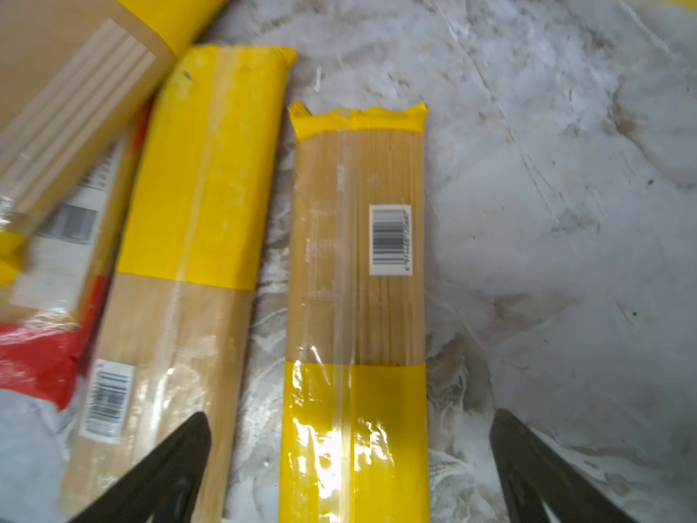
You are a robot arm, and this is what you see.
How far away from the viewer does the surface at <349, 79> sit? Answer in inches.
8.1 inches
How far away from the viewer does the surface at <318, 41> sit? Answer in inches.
8.3 inches
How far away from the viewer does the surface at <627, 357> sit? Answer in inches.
7.2 inches
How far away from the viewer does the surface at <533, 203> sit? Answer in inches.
7.7 inches
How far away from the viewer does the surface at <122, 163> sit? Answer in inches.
7.2 inches
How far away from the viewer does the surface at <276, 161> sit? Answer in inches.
7.9 inches
